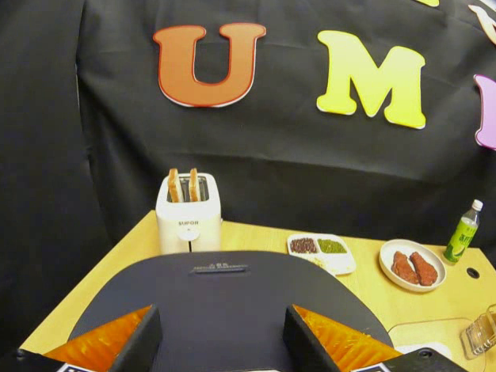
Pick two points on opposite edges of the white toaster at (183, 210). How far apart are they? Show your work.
Physical size ≈ 10.9 cm
Edges: (156, 212), (220, 208)
Size in the image = √((220 - 156)² + (212 - 208)²) = 64 px
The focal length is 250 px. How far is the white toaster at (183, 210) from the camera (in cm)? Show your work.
Distance from the camera = focal length · physical size / size in the image = 250 · 10.9 / 64 = 42.6 cm
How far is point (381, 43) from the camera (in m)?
0.43
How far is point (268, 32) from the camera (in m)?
0.48
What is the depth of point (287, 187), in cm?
64.0
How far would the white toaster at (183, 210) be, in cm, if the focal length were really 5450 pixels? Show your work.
Distance from the camera = focal length · physical size / size in the image = 5450 · 10.9 / 64 = 928.2 cm
